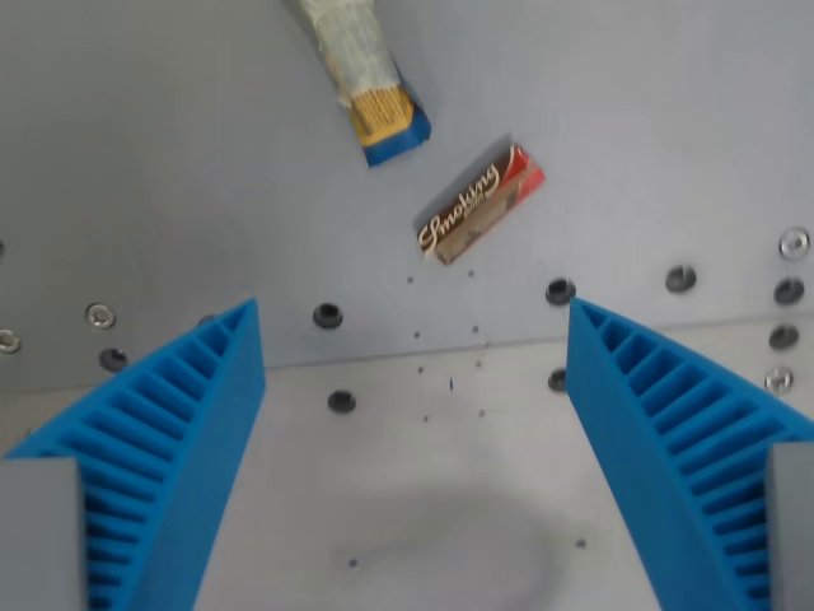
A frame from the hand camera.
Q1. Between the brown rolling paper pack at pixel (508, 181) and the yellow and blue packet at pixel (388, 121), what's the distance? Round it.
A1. Roughly 0.07 m in a straight line.

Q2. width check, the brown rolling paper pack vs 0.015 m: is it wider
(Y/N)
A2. Y

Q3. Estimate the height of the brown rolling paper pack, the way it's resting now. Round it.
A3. It's 0.02 m tall.

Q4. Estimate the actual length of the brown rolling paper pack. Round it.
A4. It's 0.08 m long.

